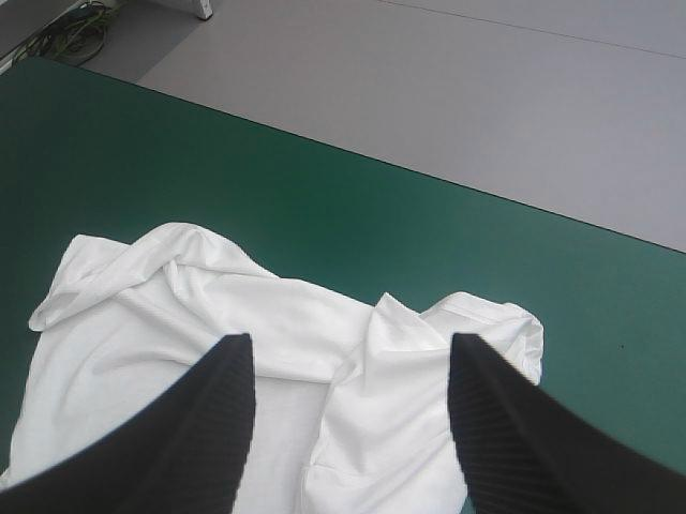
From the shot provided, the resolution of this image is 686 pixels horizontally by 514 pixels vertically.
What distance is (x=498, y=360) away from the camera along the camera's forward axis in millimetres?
103

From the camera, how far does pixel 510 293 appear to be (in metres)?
0.580

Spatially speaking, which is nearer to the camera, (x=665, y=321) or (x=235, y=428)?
(x=235, y=428)

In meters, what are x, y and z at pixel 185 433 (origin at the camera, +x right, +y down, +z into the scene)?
(-0.023, 0.030, 0.079)

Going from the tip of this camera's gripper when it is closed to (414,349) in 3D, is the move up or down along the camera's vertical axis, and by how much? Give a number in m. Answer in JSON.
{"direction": "down", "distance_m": 0.080}

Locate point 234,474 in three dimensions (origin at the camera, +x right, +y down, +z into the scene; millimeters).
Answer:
(-21, 48, 105)

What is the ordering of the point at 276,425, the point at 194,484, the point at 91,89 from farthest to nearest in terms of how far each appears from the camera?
the point at 91,89 > the point at 276,425 > the point at 194,484

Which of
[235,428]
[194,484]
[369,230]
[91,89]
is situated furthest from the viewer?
[91,89]

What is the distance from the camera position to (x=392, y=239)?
25.03 inches

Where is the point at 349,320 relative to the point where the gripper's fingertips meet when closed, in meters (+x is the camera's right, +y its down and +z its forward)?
(0.007, 0.059, 0.420)

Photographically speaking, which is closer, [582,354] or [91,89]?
[582,354]

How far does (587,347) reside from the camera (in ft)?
1.762

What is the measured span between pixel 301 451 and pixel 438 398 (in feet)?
0.446

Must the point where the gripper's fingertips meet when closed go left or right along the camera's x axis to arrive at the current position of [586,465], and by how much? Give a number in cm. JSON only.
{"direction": "right", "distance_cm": 3.0}

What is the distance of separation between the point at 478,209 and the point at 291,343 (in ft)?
0.940

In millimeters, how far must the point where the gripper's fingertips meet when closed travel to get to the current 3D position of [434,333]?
411

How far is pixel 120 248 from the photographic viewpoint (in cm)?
62.7

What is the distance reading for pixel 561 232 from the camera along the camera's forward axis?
62.8 centimetres

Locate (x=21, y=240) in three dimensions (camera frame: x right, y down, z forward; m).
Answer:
(-0.399, 0.010, 0.667)

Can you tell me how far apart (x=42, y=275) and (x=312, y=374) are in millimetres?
353

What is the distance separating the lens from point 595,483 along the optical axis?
0.064 metres

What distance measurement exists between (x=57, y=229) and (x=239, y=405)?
2.172ft

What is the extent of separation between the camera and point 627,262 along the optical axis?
0.598 m

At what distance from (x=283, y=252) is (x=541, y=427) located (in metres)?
0.562

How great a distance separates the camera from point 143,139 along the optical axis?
2.535ft

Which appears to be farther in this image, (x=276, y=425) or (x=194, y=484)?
(x=276, y=425)

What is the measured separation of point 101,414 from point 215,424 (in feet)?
1.633
